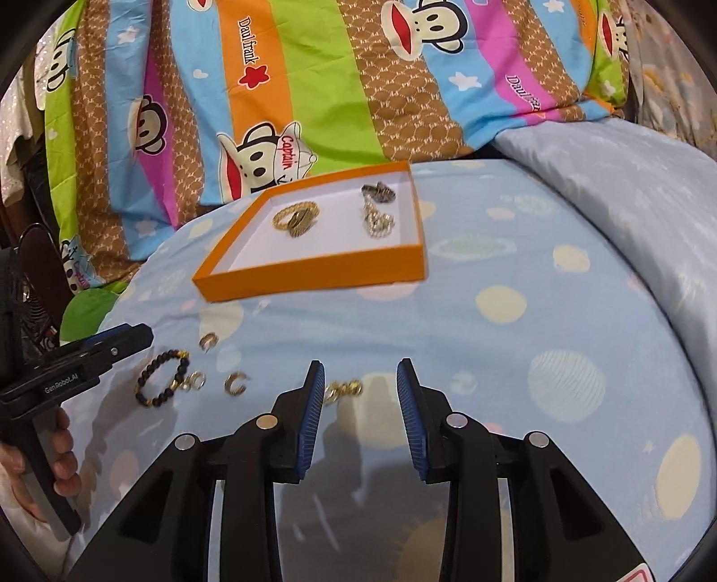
Which one is less deep in the scene, the spot at pixel (356, 522) or the spot at pixel (576, 312)? spot at pixel (356, 522)
Which one is less deep in the scene, the spot at pixel (461, 312) or the spot at pixel (278, 205)? spot at pixel (461, 312)
Which one is less deep in the scene, the spot at pixel (345, 323) or the spot at pixel (147, 219)? spot at pixel (345, 323)
does the camera sit more than 8 in from the spot at pixel (507, 126)
(Y/N) Y
What's the straight distance from the spot at pixel (345, 323) over to the spot at pixel (356, 522), in inches? Number only. 5
